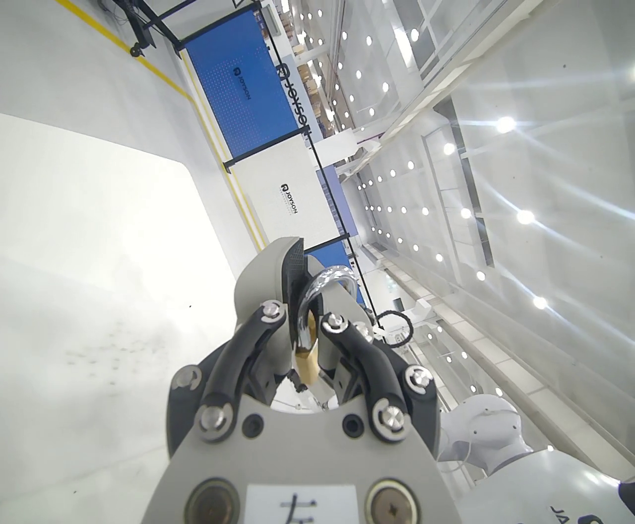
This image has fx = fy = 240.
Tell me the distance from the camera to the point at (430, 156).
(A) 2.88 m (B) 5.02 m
B
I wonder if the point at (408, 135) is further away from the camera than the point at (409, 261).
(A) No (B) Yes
A
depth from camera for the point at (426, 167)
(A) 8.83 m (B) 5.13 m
B
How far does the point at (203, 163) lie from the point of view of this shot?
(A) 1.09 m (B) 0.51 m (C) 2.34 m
C
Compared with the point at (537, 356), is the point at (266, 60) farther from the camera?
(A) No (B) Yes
A
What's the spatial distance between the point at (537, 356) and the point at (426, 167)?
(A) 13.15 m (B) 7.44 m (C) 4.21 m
C
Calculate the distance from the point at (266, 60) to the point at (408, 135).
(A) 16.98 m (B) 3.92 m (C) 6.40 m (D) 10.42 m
B
